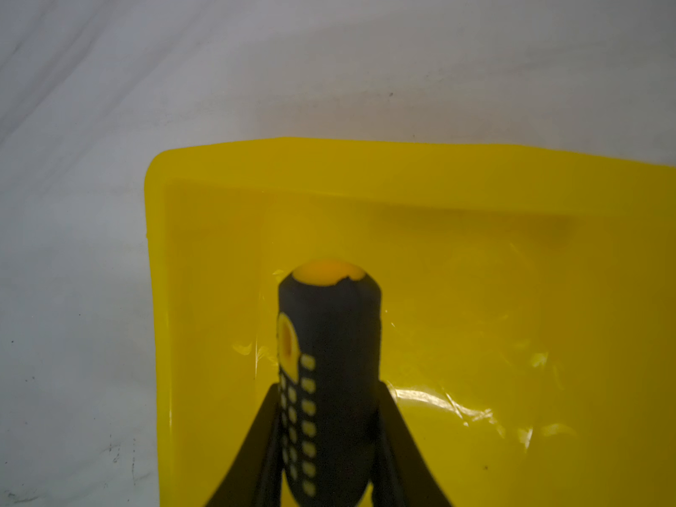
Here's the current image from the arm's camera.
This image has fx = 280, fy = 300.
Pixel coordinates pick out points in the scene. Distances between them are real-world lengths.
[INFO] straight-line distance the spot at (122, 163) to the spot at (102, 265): 77 millimetres
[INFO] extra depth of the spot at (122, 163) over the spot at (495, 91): 63 millimetres
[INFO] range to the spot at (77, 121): 202 millimetres
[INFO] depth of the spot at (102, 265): 214 millimetres
